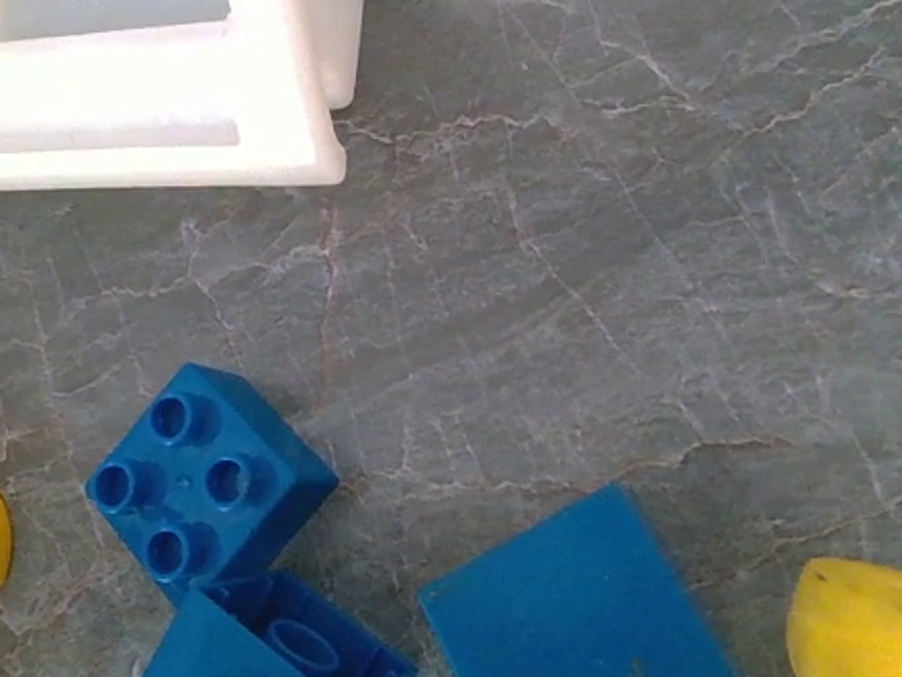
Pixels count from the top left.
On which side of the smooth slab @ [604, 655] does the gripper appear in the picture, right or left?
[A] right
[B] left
B
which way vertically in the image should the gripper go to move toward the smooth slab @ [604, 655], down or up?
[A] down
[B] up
A
